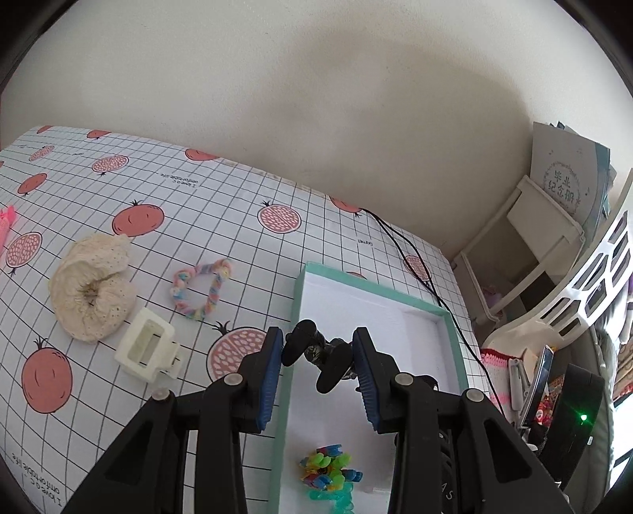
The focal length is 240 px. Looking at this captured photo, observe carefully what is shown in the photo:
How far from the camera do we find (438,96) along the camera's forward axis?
325mm

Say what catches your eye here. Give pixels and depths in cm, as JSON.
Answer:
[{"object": "dark figurine", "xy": [317, 350], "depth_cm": 11.2}]

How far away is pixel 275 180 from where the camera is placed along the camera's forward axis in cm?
40.6

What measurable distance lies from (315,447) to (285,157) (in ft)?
1.553

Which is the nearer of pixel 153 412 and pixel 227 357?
pixel 153 412

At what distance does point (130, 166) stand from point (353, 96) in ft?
1.332

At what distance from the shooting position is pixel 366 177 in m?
0.469

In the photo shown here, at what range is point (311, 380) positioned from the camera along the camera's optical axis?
0.677ft

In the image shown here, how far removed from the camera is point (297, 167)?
1.511 ft

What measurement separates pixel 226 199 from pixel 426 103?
0.400 meters

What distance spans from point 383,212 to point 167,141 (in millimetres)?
515

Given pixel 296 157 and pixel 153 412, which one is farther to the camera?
pixel 296 157

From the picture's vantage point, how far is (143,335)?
14.9 cm

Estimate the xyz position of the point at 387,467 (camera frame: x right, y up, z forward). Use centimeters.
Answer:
(6.8, -18.5, 16.8)

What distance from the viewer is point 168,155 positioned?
0.339 meters

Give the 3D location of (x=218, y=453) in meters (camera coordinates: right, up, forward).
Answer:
(-0.024, -0.046, 0.045)

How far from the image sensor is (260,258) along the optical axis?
0.280 meters

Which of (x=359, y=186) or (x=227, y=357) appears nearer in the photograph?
(x=227, y=357)
